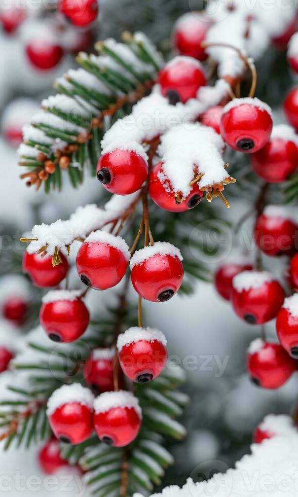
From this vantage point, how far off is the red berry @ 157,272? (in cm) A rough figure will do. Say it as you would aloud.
thirteen centimetres
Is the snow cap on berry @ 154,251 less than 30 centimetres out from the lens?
yes
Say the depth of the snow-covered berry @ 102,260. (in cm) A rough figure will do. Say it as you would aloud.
thirteen centimetres
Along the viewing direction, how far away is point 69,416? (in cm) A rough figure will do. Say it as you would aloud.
fifteen centimetres
